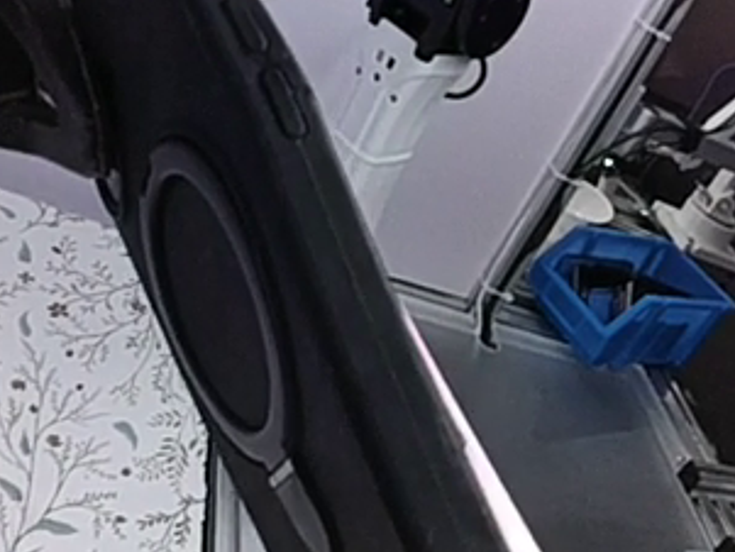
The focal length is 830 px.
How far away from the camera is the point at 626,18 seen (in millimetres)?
774

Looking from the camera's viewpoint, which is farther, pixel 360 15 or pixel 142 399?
pixel 360 15

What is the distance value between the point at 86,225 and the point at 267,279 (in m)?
0.726

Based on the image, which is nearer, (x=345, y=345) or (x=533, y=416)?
(x=345, y=345)

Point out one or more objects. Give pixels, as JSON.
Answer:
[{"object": "blue bin", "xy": [633, 296]}, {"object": "round ring", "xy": [235, 291]}]

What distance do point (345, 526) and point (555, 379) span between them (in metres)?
0.835

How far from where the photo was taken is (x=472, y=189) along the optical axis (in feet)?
2.874

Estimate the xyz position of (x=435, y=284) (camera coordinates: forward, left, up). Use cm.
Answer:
(94.4, -7.8, -1.0)

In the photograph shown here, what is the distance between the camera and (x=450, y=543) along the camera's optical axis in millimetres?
92

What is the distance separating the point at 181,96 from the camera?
0.124 metres

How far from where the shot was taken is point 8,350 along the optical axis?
2.021 ft

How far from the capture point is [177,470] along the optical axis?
1.976 ft

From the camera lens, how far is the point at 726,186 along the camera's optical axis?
1.364 meters

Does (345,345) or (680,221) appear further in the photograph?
(680,221)

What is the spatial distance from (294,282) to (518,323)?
0.896m

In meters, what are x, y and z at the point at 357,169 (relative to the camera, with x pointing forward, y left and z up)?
(0.569, 0.007, 0.073)

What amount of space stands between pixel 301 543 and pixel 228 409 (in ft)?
0.083

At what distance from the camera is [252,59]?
113mm
